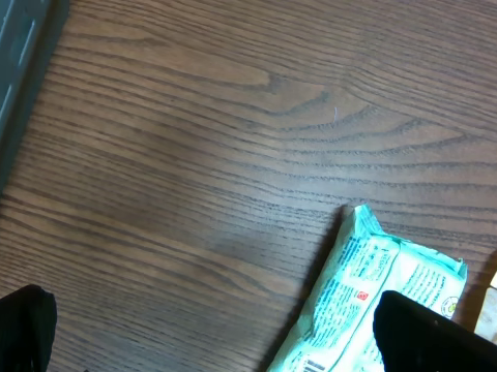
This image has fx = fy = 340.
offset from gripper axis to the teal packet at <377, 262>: 9.1 cm to the right / 4.6 cm down
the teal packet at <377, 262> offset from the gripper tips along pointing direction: 7.6 cm
